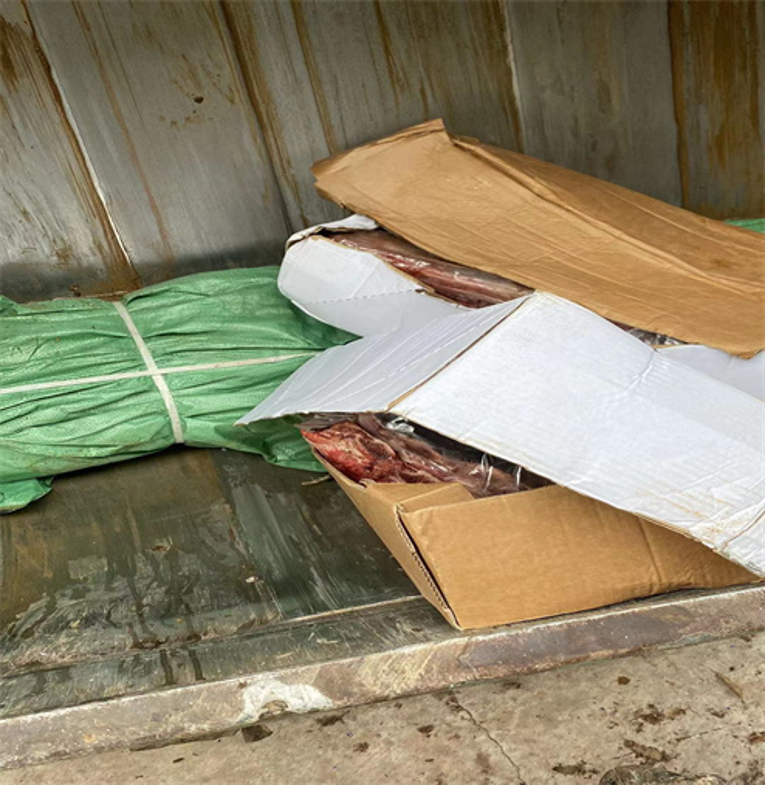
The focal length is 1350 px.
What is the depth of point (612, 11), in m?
2.248
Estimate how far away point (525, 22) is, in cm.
223.2
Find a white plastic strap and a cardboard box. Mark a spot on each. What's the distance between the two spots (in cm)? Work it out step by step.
White plastic strap: pixel (154, 372), depth ≈ 194.1 cm
Cardboard box: pixel (530, 551), depth ≈ 151.9 cm
Offset across the image ≈ 53.8 cm
Depth offset = 194.1 - 151.9 = 42.2 cm
Total distance = √(offset across the image² + depth offset²) = √(53.8² + 42.2²) = 68.4 cm
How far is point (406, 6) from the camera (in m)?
2.192
